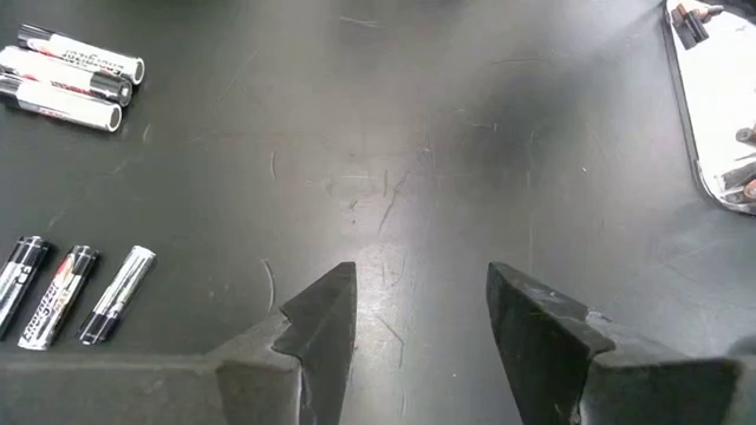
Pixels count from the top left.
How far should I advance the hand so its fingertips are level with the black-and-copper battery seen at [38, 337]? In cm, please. about 3.2 cm
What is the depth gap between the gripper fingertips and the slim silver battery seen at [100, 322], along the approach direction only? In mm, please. about 42 mm
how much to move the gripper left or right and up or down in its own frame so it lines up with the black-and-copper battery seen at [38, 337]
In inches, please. left by 6.0 in, down by 1.8 in
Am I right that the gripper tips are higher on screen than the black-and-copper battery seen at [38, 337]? yes
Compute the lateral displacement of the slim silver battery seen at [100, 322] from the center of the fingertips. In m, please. left by 0.132 m
